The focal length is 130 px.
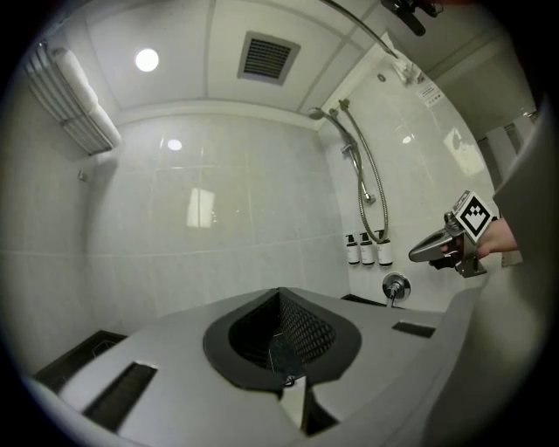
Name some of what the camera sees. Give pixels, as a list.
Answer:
- towel rack (71, 104)

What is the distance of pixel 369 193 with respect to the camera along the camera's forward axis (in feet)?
1.97

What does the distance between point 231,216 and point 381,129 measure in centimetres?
83.5

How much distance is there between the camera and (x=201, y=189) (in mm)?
553

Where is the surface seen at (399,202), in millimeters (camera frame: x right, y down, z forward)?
(538, -82, 453)

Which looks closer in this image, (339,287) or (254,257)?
(254,257)

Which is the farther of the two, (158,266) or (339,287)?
(339,287)

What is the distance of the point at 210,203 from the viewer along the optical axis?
1.832 ft

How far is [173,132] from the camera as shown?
53.8 centimetres

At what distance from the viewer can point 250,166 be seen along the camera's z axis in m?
0.66

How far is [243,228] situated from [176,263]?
12.88 inches

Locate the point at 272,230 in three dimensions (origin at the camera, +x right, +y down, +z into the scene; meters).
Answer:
(-0.017, 0.044, 0.635)

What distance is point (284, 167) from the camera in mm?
726

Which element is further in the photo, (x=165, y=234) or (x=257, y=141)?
(x=257, y=141)

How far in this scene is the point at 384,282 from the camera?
1.689 ft

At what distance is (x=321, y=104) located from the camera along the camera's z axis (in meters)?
0.71

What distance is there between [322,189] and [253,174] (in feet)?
1.42

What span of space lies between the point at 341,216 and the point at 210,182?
2.539 feet
